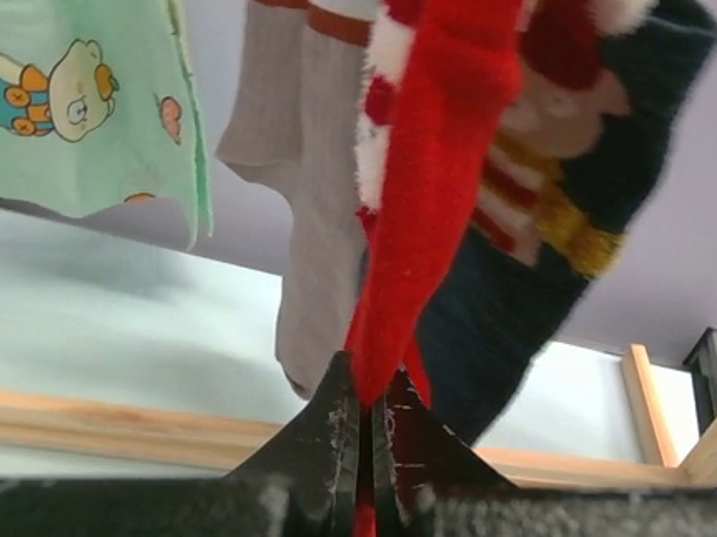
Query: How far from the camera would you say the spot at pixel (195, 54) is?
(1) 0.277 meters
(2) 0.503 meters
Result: (2) 0.503 meters
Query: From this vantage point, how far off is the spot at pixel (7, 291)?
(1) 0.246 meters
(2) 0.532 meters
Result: (2) 0.532 meters
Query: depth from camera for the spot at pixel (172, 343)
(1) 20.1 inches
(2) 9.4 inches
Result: (1) 20.1 inches
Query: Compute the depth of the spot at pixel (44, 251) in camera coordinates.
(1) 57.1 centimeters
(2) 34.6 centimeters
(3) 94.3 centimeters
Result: (1) 57.1 centimeters
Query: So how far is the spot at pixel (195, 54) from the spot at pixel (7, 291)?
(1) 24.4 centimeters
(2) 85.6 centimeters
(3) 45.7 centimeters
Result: (1) 24.4 centimeters
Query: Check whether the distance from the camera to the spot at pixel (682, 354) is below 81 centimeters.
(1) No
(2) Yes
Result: (2) Yes
